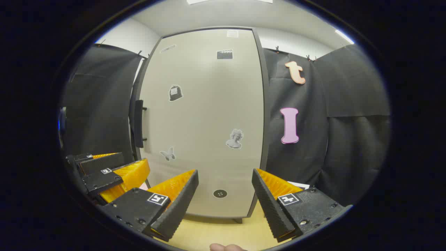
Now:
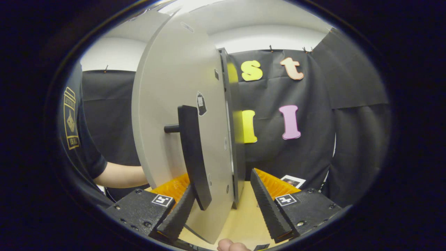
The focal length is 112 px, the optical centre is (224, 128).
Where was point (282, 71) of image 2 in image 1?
[285, 73]
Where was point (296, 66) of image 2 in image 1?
[299, 71]
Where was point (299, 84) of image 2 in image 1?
[300, 89]
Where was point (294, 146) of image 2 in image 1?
[290, 151]
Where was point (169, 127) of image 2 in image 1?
moved
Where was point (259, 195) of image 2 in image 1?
on the gripper
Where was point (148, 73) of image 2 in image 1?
moved
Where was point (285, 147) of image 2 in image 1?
[280, 150]
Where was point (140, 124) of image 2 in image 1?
moved
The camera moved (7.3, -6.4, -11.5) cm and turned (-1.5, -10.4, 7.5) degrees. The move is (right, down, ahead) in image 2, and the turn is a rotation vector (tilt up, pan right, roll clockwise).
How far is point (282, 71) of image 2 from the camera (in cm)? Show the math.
In image 1: (285, 73)
Lens distortion: too large to triangulate
Depth ≈ 70.6 cm
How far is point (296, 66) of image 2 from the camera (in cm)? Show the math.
In image 1: (299, 71)
Lens distortion: too large to triangulate
Depth ≈ 64.5 cm
